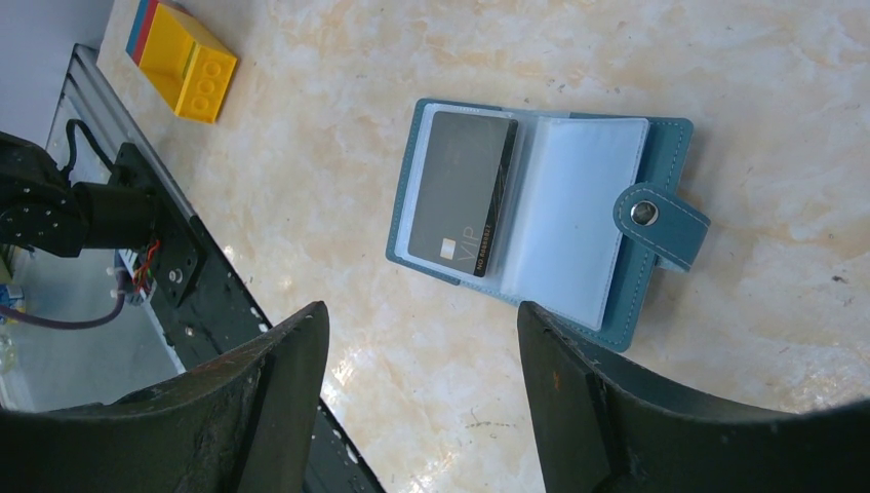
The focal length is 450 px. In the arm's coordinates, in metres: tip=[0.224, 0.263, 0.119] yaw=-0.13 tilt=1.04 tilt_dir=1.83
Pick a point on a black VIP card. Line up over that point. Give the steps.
Black VIP card: pixel (469, 149)
Spot straight below the gripper: (533, 297)
Gap right in the picture: about -0.031 m
Gap up in the picture: about 0.081 m
Picture right, in the arm's axes = (cos(yaw), sin(yaw)) = (cos(-0.13), sin(-0.13)) = (0.992, -0.130)
Picture up, in the arm's axes = (-sin(yaw), cos(yaw)) = (0.130, 0.992)
Move = gap right * picture right + gap up * picture up = -0.031 * (0.992, -0.130) + 0.081 * (0.130, 0.992) = (-0.020, 0.084) m
New position = tip + move = (0.224, 0.263) + (-0.020, 0.084) = (0.204, 0.347) m
Length of the move = sqrt((-0.020)^2 + 0.084^2) = 0.086 m
Lined up to begin with (within 0.02 m)? 0.086 >= 0.02, so no
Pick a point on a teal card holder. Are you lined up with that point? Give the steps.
Teal card holder: pixel (660, 223)
Spot straight below the gripper: (533, 297)
Gap right in the picture: about 0.066 m
Gap up in the picture: about 0.032 m
Picture right, in the arm's axes = (cos(yaw), sin(yaw)) = (cos(-0.13), sin(-0.13)) = (0.992, -0.130)
Picture up, in the arm's axes = (-sin(yaw), cos(yaw)) = (0.130, 0.992)
Move = gap right * picture right + gap up * picture up = 0.066 * (0.992, -0.130) + 0.032 * (0.130, 0.992) = (0.070, 0.023) m
New position = tip + move = (0.224, 0.263) + (0.070, 0.023) = (0.294, 0.286) m
Length of the move = sqrt(0.070^2 + 0.023^2) = 0.074 m
Lined up (within 0.02 m)? 0.074 >= 0.02, so no
